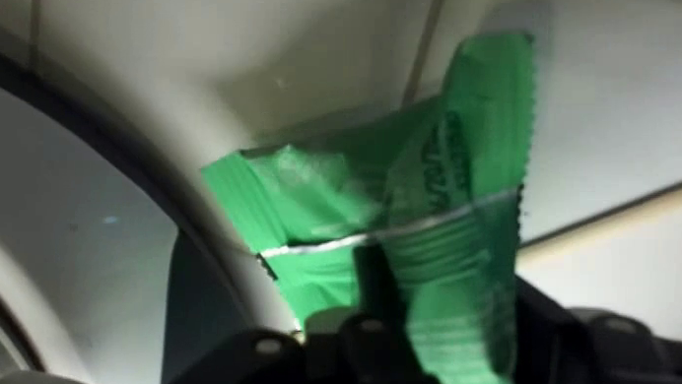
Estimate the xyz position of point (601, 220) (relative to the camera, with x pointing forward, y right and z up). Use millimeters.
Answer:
(180, 63, -7)

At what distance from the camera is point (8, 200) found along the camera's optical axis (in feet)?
0.596

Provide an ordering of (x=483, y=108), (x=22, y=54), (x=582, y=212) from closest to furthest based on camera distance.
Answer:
(x=483, y=108)
(x=582, y=212)
(x=22, y=54)

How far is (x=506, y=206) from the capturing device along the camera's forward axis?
5.85 inches

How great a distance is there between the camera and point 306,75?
189mm

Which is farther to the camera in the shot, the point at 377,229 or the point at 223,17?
the point at 223,17

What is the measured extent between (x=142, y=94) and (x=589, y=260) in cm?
13.0

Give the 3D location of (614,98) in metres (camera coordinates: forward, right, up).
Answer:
(0.168, 0.062, 0.021)

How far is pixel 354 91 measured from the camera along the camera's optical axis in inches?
7.35

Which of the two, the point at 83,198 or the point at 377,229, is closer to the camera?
the point at 377,229

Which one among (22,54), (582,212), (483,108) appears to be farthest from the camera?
(22,54)

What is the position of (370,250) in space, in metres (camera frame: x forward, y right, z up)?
(0.157, 0.006, -0.013)

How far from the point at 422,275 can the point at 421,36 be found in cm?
6.1

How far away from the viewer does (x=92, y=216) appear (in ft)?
0.623

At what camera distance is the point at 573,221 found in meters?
0.183

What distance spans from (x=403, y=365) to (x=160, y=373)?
109 millimetres

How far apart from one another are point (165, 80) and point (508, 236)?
10.7 centimetres

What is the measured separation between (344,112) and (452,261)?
59mm

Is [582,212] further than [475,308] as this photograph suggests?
Yes

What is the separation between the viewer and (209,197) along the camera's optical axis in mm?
214

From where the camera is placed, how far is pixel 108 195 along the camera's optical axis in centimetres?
19.4

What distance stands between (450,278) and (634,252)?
0.060 metres

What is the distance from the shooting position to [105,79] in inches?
8.21
